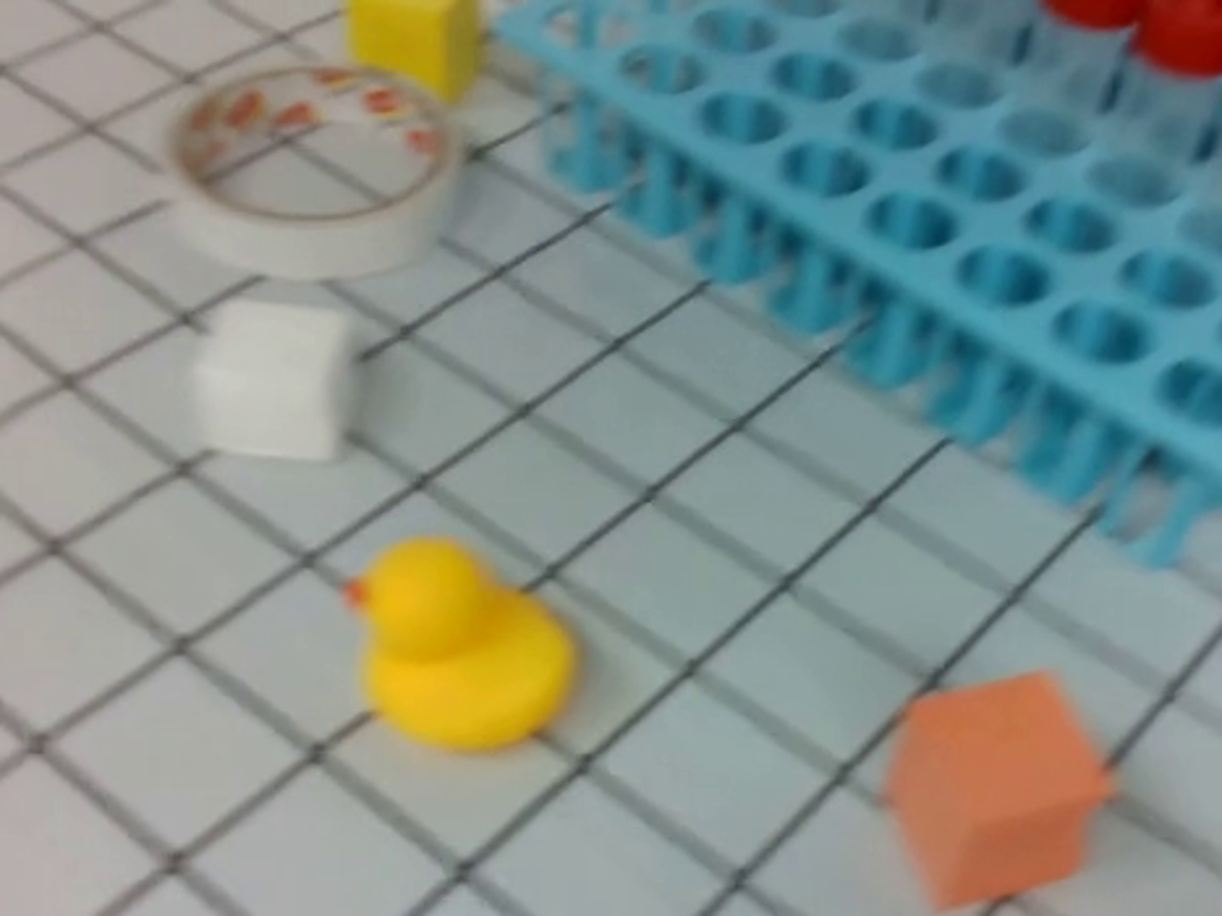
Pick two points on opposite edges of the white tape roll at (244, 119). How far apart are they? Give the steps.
Real size ≈ 8.7 cm
Edges: (168, 172), (456, 172)
Size in pixels = 456 − 168 = 288 px
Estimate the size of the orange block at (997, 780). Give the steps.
Real size ≈ 4.9 cm
Edges: (965, 688), (1034, 886)
Size in pixels = √((1034 − 965)² + (886 − 688)²) = 210 px
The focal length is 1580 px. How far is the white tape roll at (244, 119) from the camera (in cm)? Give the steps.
Distance from the camera = focal length × real size / size in pixels = 1580 × 8.7 / 288 = 47.7 cm
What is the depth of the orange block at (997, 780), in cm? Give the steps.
Distance from the camera = focal length × real size / size in pixels = 1580 × 4.9 / 210 = 36.9 cm
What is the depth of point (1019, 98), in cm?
48.0
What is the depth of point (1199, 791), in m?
0.391
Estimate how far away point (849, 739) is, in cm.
39.1
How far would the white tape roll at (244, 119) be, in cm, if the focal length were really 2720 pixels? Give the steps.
Distance from the camera = focal length × real size / size in pixels = 2720 × 8.7 / 288 = 82.2 cm
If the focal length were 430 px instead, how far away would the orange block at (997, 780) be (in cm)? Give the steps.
Distance from the camera = focal length × real size / size in pixels = 430 × 4.9 / 210 = 10.0 cm
